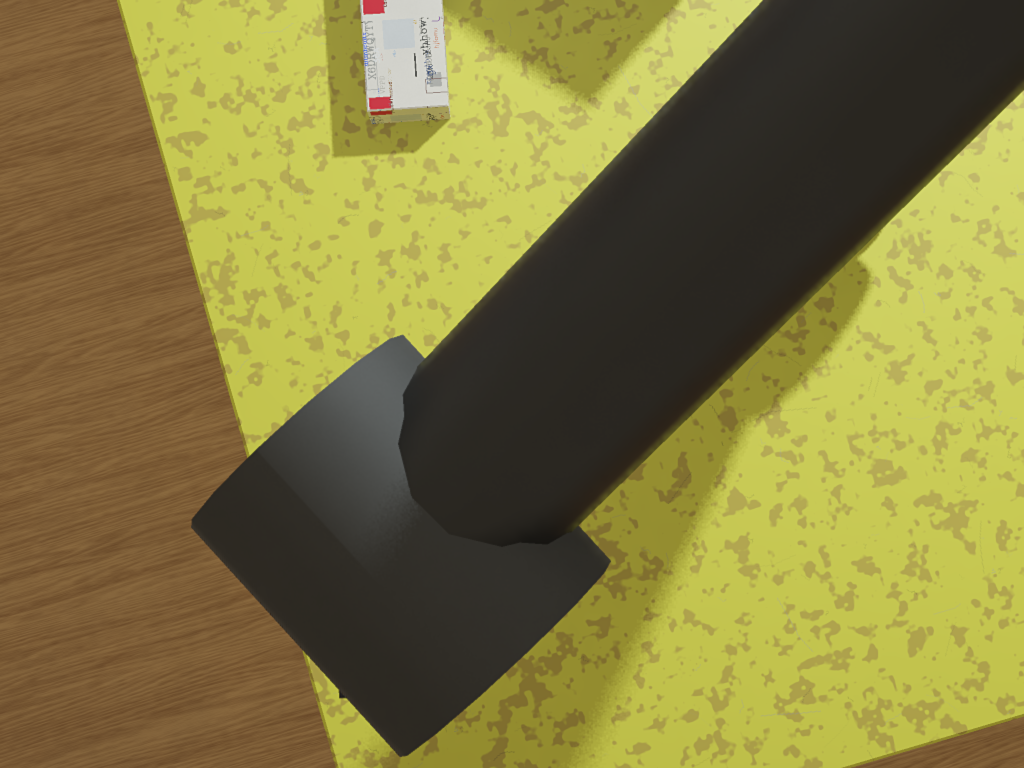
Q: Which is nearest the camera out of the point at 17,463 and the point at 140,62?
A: The point at 140,62
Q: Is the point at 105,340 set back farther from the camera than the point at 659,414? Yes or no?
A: Yes
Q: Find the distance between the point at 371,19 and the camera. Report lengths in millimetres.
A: 1110 millimeters
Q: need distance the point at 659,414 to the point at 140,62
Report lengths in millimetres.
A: 724 millimeters
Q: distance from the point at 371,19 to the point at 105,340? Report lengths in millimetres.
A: 1015 millimeters
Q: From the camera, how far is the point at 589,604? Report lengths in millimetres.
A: 1133 millimeters
